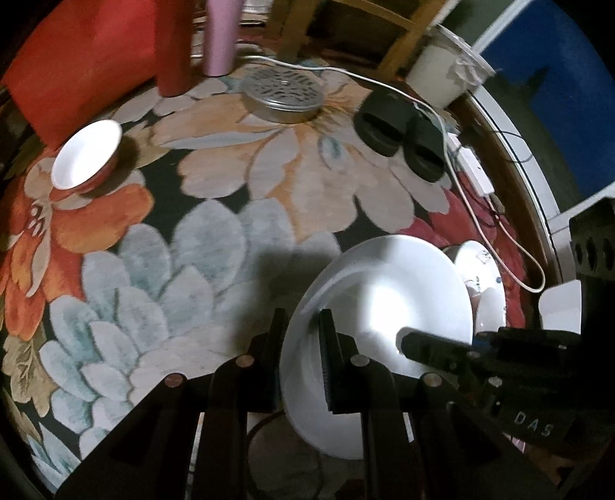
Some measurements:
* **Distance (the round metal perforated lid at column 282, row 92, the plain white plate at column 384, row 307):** 334 mm.
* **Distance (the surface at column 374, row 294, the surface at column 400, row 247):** 38 mm.
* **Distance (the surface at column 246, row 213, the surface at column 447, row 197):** 376 mm.
